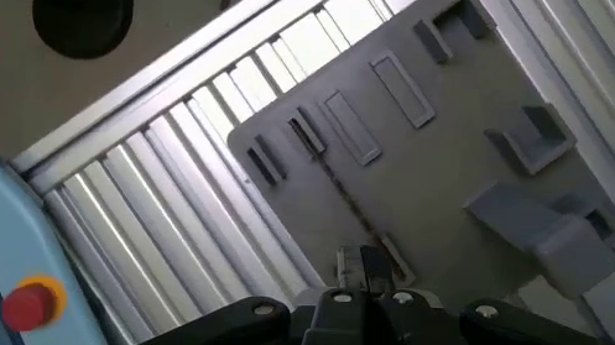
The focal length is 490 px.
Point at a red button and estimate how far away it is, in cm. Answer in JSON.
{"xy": [27, 307], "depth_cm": 32.0}
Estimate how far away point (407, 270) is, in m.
0.341
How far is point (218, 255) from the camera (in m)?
0.369
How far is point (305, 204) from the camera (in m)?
0.359
